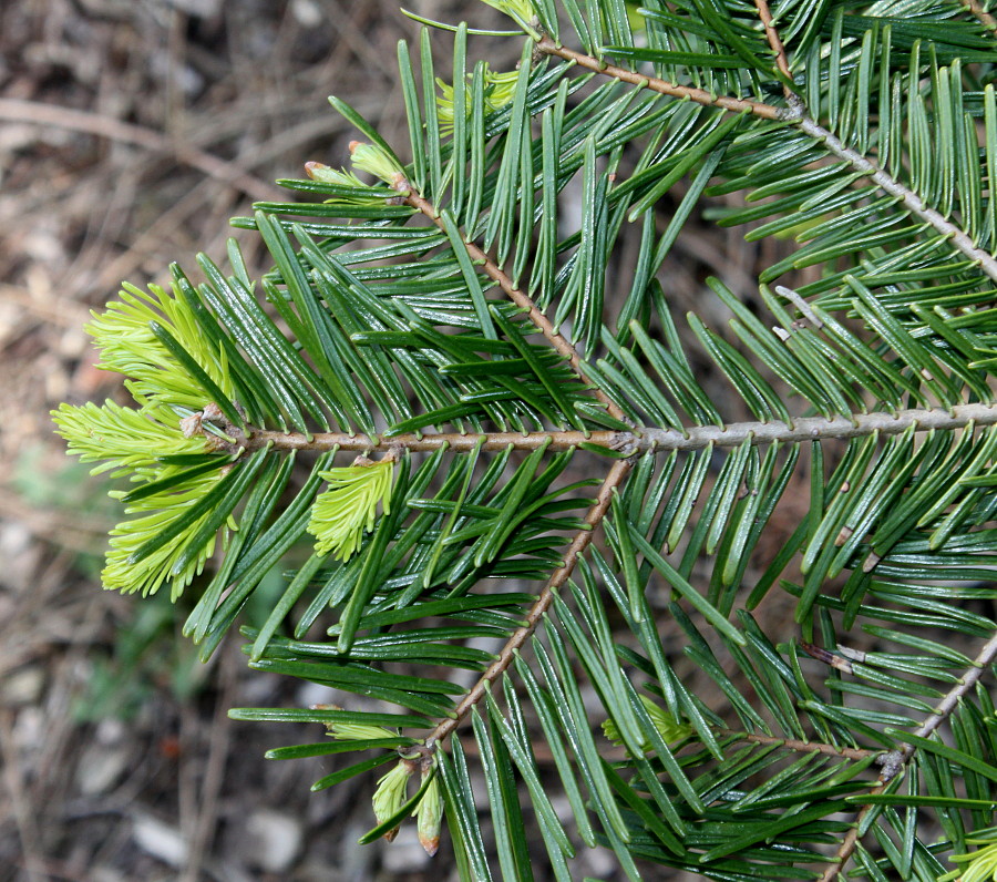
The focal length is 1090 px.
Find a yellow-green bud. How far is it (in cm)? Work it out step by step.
Pixel: (659, 722)
Edge pixels: (603, 726), (690, 726)
Apparent size = 690 - 603 = 87 px
Real size ≈ 2.2 cm
Depth = focal length * real size / apparent size = 1090 * 2.2 / 87 = 27.6 cm
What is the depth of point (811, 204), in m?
0.269
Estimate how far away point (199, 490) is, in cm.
24.1
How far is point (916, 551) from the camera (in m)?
0.261
